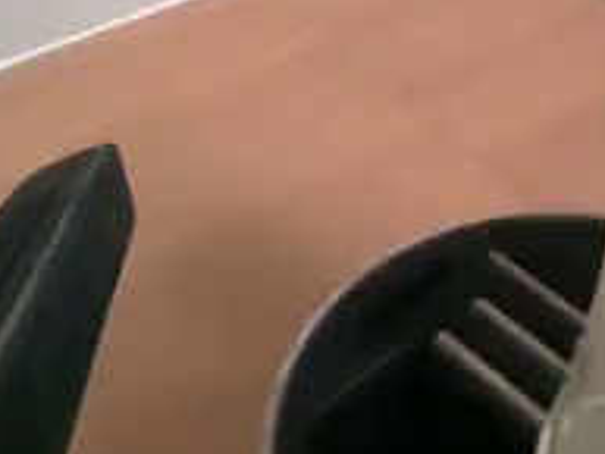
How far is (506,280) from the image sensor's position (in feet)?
0.853

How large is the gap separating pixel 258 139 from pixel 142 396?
0.619ft

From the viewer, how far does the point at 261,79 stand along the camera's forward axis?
65.4 cm

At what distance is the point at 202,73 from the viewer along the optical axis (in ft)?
2.176

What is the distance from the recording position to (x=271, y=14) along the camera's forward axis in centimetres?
69.7

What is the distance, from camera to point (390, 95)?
618 millimetres

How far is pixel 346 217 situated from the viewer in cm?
57.9

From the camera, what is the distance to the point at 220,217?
1.896 feet

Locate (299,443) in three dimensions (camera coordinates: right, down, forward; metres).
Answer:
(0.000, 0.048, 0.228)

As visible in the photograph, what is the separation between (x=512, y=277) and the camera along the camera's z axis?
10.24 inches

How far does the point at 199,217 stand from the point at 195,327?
8.0 centimetres

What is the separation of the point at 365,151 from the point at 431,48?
0.077m

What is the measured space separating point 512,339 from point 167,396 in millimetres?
279

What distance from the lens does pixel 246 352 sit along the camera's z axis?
0.516 metres

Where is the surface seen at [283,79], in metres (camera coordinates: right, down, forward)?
(-0.010, -0.093, 0.652)

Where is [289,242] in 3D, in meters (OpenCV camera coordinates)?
(-0.005, 0.008, 0.563)
